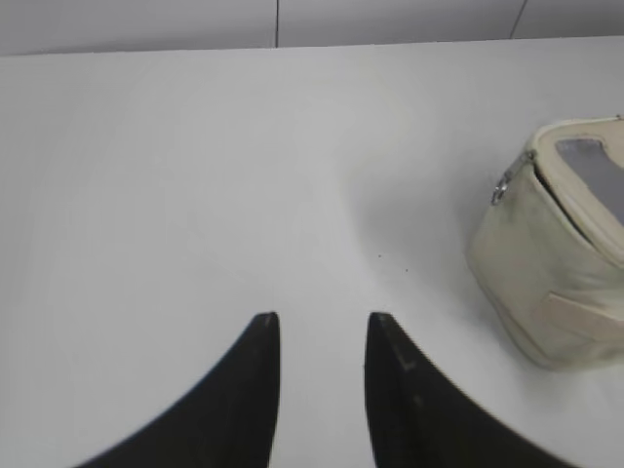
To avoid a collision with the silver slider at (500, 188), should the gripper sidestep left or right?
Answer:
left
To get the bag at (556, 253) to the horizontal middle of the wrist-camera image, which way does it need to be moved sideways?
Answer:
left
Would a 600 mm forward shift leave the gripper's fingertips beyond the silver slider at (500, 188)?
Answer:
Yes.
